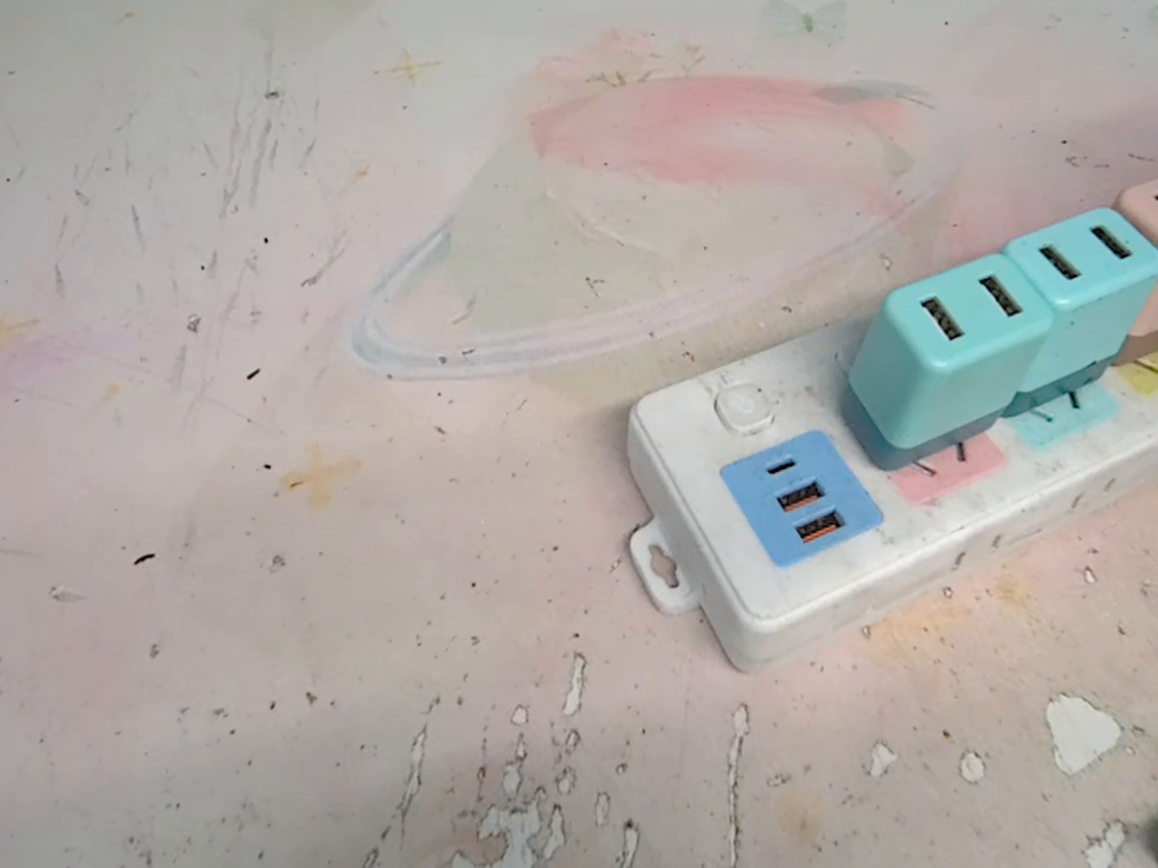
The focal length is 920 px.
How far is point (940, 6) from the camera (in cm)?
48.4
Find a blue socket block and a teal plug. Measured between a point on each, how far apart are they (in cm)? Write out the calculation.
Blue socket block: at (798, 490), depth ≈ 25.9 cm
Teal plug: at (1092, 267), depth ≈ 24.8 cm
Gap across the image ≈ 9.6 cm
Depth gap = 25.9 - 24.8 = 1.1 cm
Distance = sqrt(gap across the image^2 + depth gap^2) = sqrt(9.6^2 + 1.1^2) = 9.7 cm
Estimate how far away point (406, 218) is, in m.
0.374
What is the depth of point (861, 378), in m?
0.252
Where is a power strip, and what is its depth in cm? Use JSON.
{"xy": [926, 519], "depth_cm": 25.3}
